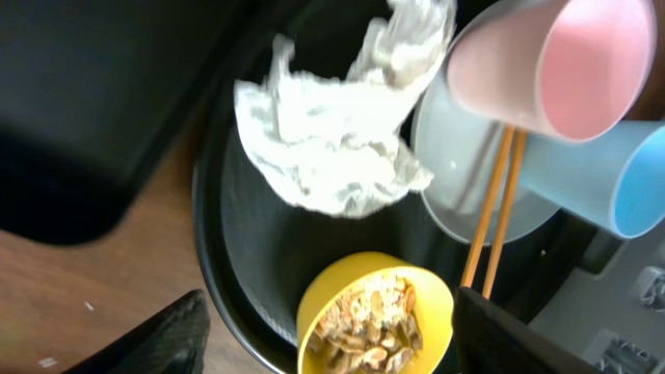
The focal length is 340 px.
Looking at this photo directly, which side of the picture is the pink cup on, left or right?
right
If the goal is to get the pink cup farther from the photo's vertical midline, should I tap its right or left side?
left
